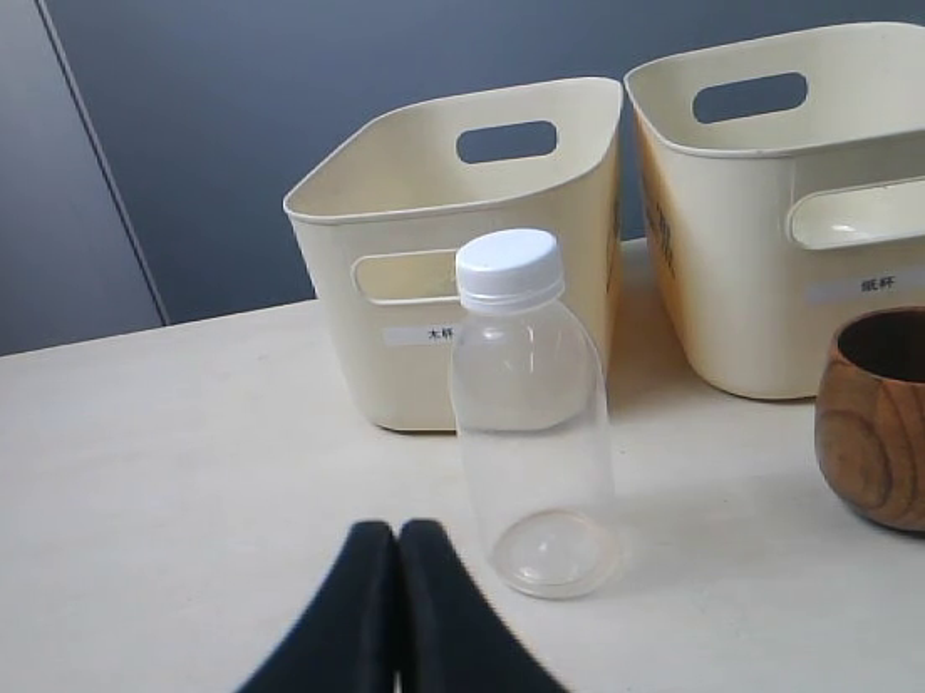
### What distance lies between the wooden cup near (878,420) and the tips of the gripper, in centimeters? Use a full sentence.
The gap from the gripper tips to the wooden cup near (878,420) is around 28.9 cm.

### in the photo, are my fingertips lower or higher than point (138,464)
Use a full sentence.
In the photo, the fingertips appear lower than point (138,464).

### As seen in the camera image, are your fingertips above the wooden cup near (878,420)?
No.

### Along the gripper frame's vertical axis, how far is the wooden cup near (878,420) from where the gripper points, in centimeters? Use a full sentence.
The up/down move of the end effector in its own frame that lines it up with the wooden cup near (878,420) is 6.6 cm down.

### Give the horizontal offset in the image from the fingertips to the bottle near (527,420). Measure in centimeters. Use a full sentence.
The left/right gap between the gripper fingers and the bottle near (527,420) measures 5.4 cm right.

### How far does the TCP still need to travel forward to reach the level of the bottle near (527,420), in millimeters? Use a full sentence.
Looking down the gripper's axis, the fingertips are behind the bottle near (527,420) by 198 mm.

